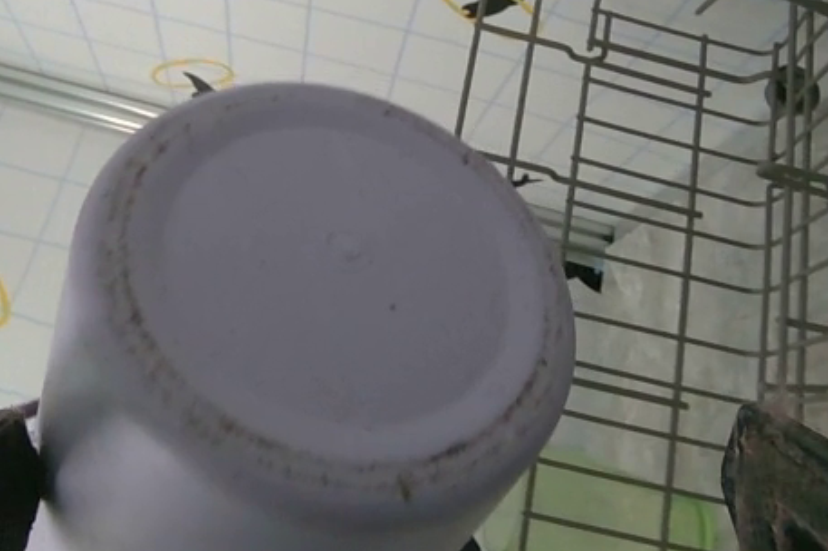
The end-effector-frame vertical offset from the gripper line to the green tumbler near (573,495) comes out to 12.8 in down.
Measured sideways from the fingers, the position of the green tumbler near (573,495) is 5.3 in to the right.
